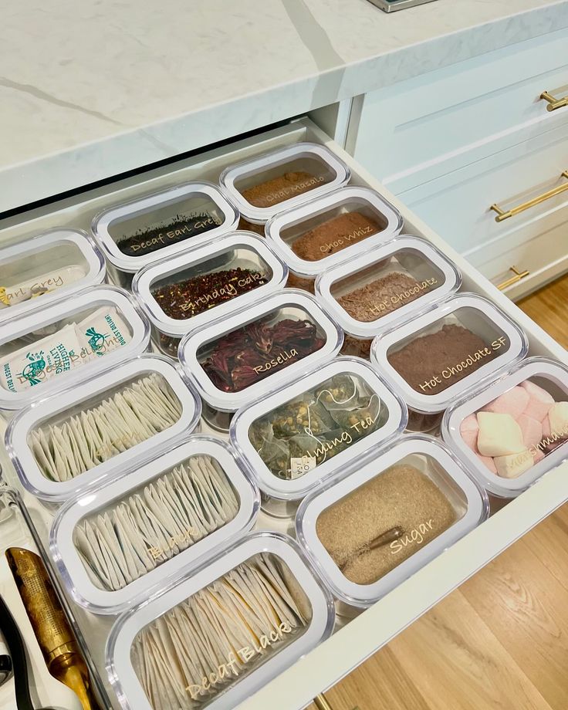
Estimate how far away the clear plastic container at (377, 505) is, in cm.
55.0
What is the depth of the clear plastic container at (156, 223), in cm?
74.9
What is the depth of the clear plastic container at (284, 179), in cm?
80.7
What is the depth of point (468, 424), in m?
0.603
